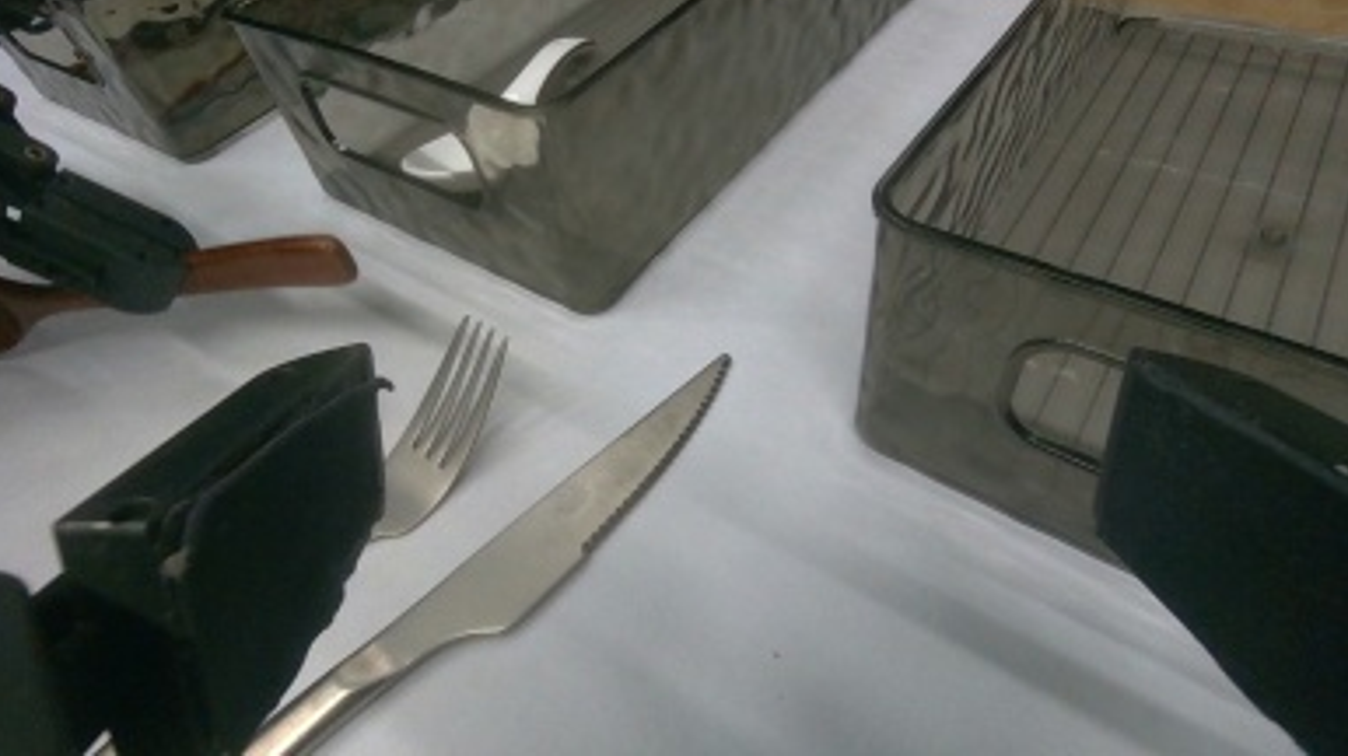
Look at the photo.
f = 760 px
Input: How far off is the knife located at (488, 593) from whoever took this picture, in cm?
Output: 18.3 cm
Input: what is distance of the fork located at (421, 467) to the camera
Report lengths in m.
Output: 0.209 m
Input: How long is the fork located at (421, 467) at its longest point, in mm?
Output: 61 mm
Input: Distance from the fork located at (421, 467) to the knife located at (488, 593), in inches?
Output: 1.7 in
